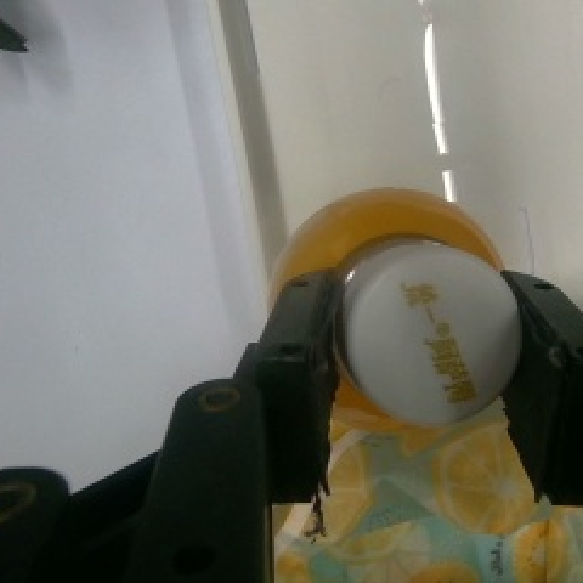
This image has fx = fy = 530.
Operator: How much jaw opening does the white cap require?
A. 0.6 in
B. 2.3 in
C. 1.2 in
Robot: C
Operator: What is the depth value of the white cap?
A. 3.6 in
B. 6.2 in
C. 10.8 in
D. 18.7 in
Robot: A
